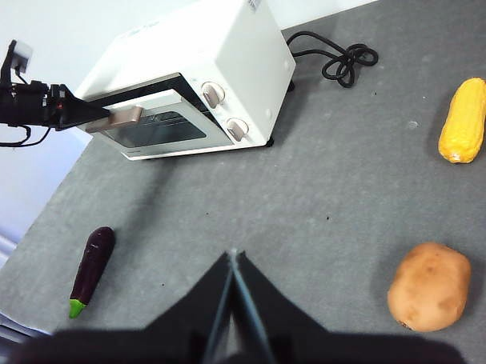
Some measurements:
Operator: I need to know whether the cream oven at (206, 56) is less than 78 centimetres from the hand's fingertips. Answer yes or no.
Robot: Yes
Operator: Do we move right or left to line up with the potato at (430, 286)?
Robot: Right
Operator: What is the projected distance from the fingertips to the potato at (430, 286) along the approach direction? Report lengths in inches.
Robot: 6.3 inches
